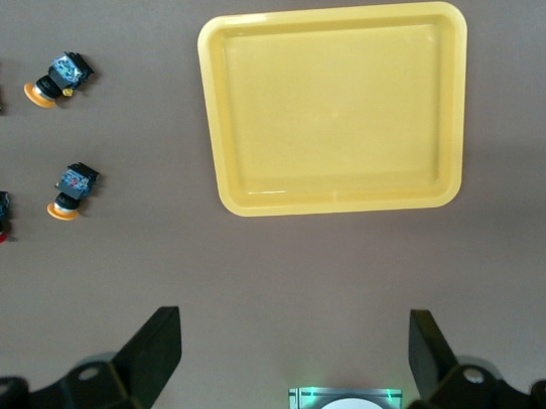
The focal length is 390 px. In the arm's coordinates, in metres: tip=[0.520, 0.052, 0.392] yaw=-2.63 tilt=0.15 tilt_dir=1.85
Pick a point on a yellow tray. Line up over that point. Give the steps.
Yellow tray: pixel (334, 104)
Spot straight below the gripper: (323, 143)
Offset right in the picture ≈ 0.016 m
Offset up in the picture ≈ 0.054 m
Picture right, in the arm's axes = (cos(yaw), sin(yaw)) = (cos(-2.63), sin(-2.63)) = (-0.872, -0.490)
Picture up, in the arm's axes = (-sin(yaw), cos(yaw)) = (0.490, -0.872)
Move = offset right × picture right + offset up × picture up = 0.016 × (-0.872, -0.490) + 0.054 × (0.490, -0.872) = (0.013, -0.055) m
Target = tip + move = (0.520, 0.052) + (0.013, -0.055) = (0.533, -0.003) m
Distance to move = √(0.013² + (-0.055)²) = 0.057 m
Lined up already (within 0.02 m)? 0.057 ≥ 0.02, so no
